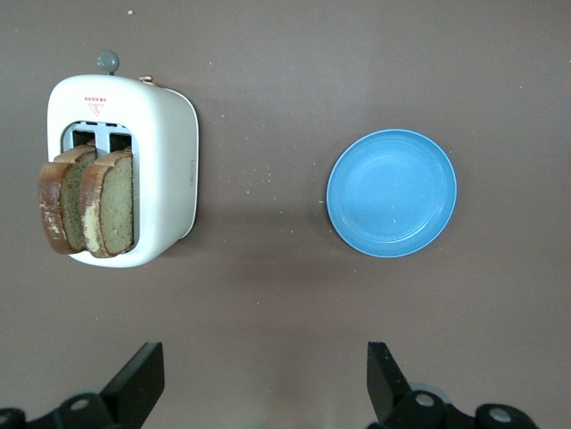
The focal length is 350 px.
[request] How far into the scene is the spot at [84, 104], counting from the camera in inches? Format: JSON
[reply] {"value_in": 14.6}
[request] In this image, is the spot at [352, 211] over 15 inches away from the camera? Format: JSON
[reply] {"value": true}
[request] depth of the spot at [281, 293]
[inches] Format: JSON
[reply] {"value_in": 23.3}
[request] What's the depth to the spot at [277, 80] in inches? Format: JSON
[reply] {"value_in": 20.2}
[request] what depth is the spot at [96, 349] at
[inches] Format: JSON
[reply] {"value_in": 24.6}
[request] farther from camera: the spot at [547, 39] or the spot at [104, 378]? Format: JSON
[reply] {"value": "spot at [104, 378]"}
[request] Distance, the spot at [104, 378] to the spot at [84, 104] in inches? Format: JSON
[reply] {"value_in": 20.2}
